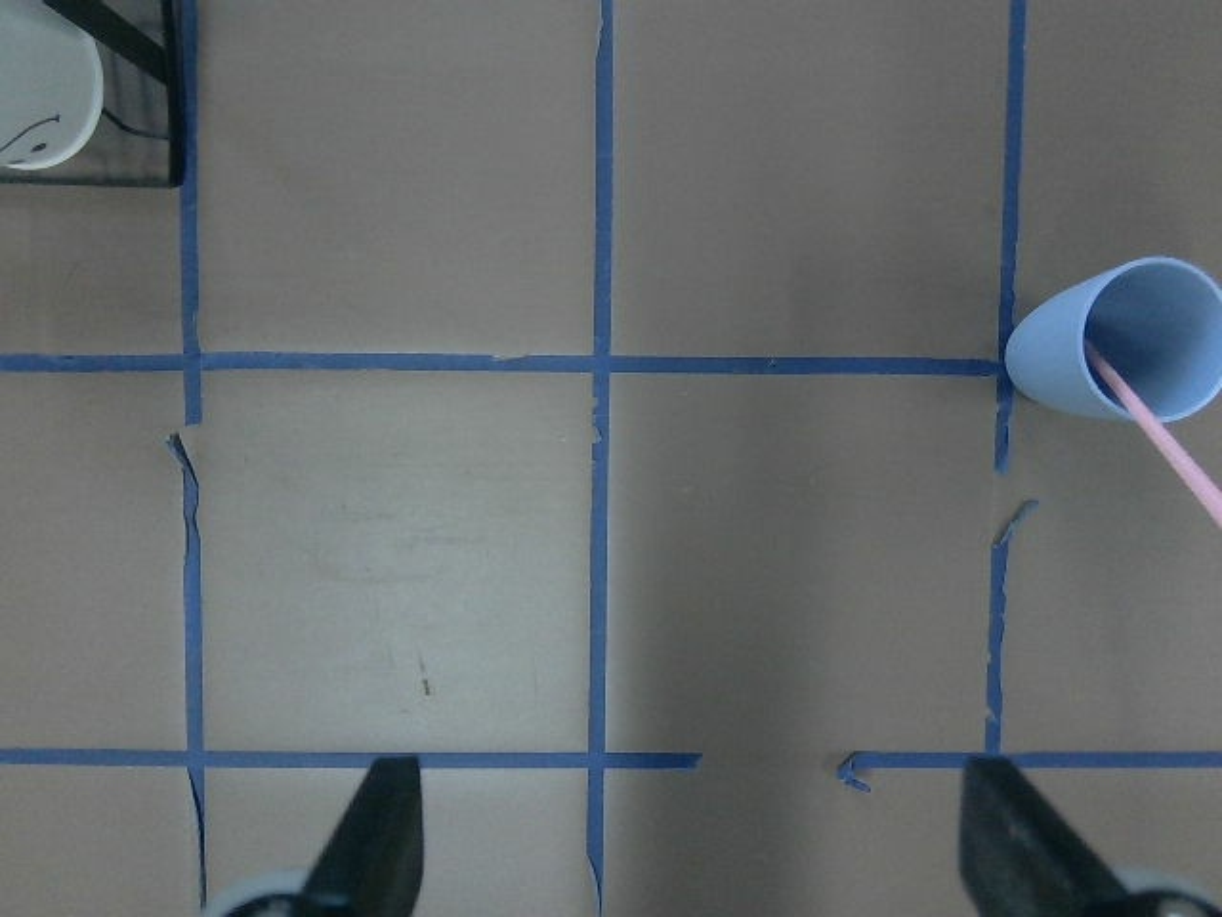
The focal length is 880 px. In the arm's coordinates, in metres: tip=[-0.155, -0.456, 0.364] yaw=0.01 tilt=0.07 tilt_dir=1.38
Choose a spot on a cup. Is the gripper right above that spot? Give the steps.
Cup: at (1148, 314)
Where the gripper would land: (630, 533)
Offset right in the picture: about 0.273 m
Offset up in the picture: about 0.119 m
Picture right, in the arm's axes = (cos(yaw), sin(yaw)) = (cos(0.01), sin(0.01)) = (1.000, 0.010)
Picture up, in the arm's axes = (-sin(yaw), cos(yaw)) = (-0.010, 1.000)
Move = offset right * picture right + offset up * picture up = 0.273 * (1.000, 0.010) + 0.119 * (-0.010, 1.000) = (0.272, 0.122) m
New position = tip + move = (-0.155, -0.456) + (0.272, 0.122) = (0.117, -0.334) m
Distance to move = sqrt(0.272^2 + 0.122^2) = 0.298 m
Lined up (within 0.02 m)? 0.298 >= 0.02, so no
